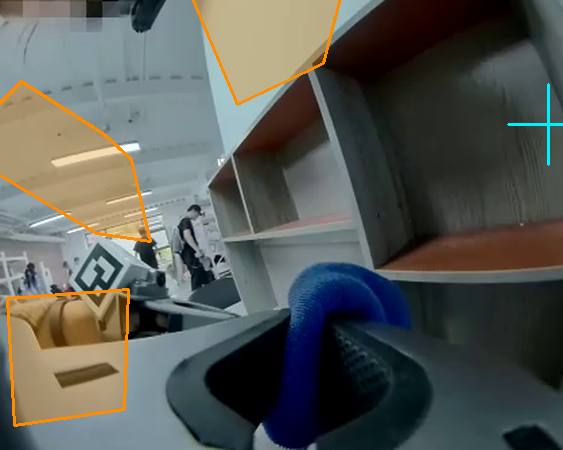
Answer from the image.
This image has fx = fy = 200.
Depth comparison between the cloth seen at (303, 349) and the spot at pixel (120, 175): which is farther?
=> spot at pixel (120, 175)
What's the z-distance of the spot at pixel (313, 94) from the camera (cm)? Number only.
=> 28.2
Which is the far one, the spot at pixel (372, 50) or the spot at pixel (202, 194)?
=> spot at pixel (202, 194)
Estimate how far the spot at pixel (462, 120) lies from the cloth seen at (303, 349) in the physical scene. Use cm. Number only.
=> 31.0
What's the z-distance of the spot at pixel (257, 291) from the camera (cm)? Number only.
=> 80.6
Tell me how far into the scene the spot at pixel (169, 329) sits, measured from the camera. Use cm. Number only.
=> 18.8
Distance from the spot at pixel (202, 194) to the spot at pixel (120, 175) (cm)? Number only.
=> 172.2
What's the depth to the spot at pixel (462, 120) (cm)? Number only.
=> 18.3
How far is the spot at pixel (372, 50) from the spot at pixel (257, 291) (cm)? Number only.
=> 81.4
